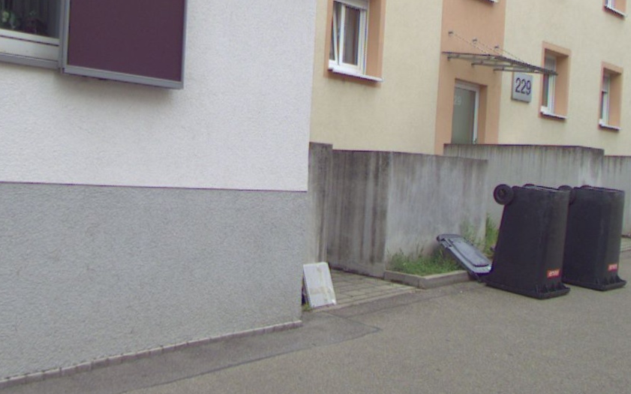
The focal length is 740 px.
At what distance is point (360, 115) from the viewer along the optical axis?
11.3m

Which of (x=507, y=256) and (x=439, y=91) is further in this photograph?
(x=439, y=91)

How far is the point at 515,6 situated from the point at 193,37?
11045 mm

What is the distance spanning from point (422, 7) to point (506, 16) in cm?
272

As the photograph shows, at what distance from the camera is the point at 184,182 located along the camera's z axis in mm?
4778

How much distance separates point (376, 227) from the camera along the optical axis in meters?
7.85

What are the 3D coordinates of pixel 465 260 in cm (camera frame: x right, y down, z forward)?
(151, 62, 813)

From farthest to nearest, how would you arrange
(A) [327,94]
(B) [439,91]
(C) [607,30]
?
(C) [607,30] > (B) [439,91] > (A) [327,94]

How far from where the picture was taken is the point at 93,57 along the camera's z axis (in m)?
4.06

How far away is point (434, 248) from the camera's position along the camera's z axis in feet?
27.7

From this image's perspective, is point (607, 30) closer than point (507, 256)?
No

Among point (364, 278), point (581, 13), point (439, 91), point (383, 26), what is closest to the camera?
point (364, 278)

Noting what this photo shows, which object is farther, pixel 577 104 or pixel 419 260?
pixel 577 104

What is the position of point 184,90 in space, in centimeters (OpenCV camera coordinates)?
(-86, -66, 476)

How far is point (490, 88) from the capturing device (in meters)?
14.2

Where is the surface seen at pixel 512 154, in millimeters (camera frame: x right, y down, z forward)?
(2776, -598, 11389)

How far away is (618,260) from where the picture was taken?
10042 mm

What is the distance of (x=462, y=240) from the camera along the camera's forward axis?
27.9ft

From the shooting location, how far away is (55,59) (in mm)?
3948

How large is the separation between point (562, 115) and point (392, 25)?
623 cm

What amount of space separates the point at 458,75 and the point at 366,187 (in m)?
6.01

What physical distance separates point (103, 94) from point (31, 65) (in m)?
0.50

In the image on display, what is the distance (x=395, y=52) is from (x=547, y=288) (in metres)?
5.15
